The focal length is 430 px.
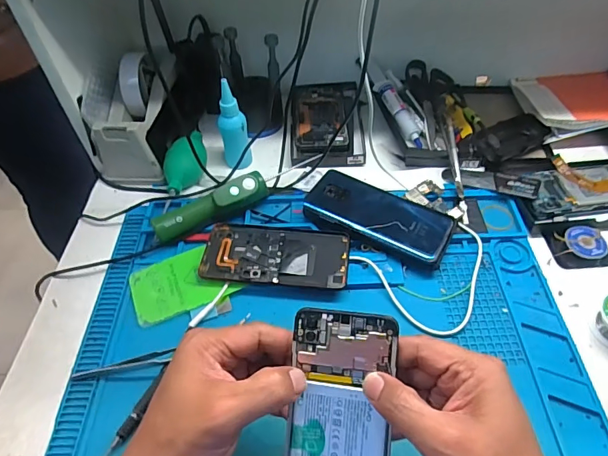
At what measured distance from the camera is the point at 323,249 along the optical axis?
0.481 m

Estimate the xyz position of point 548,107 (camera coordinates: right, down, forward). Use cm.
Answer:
(34.7, -17.2, 59.8)

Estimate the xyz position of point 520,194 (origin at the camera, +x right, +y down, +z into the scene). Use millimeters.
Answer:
(264, -41, 516)

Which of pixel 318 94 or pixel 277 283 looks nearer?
pixel 277 283

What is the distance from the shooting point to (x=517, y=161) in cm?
57.0

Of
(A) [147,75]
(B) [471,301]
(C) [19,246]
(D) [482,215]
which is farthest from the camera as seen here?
(C) [19,246]

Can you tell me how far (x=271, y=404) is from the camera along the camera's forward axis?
0.267 meters

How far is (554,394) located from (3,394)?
1.646 feet

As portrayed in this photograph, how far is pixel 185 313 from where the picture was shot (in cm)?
44.9

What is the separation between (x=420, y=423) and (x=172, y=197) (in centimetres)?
39.8

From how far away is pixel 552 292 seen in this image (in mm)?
455

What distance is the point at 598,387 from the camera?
1.274ft

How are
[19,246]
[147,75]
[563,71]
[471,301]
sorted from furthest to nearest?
[19,246] → [563,71] → [147,75] → [471,301]

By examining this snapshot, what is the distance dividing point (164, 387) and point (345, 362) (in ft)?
0.398

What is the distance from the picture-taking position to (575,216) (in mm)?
504

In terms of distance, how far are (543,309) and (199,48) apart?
1.830ft

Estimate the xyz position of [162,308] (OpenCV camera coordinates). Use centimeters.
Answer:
(-14.5, 8.3, 45.3)

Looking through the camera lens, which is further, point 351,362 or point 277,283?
point 277,283

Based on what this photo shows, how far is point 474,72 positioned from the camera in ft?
2.274

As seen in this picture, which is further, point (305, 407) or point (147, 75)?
point (147, 75)

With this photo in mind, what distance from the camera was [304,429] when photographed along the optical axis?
303mm

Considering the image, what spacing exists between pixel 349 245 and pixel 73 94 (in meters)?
0.358

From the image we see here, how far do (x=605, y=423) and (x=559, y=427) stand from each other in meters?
0.040
